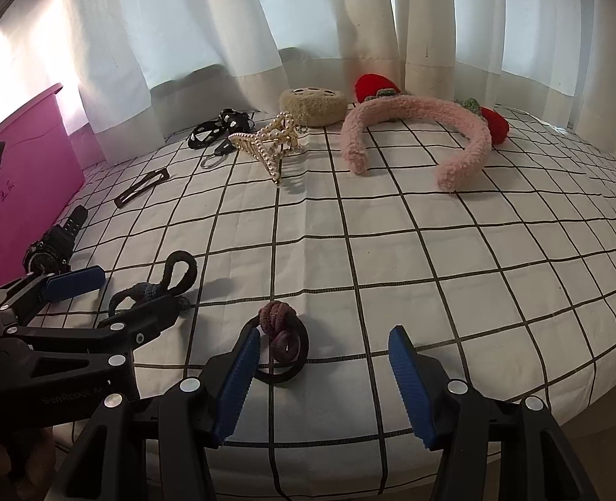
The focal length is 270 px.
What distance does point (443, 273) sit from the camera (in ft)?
0.477

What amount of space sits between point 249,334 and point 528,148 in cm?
36.7

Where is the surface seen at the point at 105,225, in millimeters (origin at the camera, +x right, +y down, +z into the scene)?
(-217, -30, 234)

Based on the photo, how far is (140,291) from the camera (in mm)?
152

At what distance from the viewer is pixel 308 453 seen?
92 mm

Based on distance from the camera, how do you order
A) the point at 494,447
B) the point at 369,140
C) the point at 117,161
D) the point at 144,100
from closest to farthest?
the point at 494,447
the point at 369,140
the point at 144,100
the point at 117,161

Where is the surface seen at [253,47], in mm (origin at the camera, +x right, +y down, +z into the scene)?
(-69, -246, 261)

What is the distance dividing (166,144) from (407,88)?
348 millimetres

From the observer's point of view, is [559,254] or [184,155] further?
[184,155]

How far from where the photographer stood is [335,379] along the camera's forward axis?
0.376 ft

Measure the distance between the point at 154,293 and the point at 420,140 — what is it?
0.273 meters

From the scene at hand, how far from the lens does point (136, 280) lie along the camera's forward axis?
0.174 m

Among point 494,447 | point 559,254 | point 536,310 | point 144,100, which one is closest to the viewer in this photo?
point 494,447

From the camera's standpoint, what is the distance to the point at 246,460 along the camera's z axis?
92 millimetres

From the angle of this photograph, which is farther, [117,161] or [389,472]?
[117,161]

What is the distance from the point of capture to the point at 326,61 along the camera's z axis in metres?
0.313

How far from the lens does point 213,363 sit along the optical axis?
8.8 centimetres

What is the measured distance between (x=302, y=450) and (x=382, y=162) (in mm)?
222

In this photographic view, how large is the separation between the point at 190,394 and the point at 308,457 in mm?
61

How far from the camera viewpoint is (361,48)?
0.909 ft

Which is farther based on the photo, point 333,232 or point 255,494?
point 333,232

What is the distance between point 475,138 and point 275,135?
0.583 ft

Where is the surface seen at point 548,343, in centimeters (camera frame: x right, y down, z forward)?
(13.4, 5.0, 10.2)
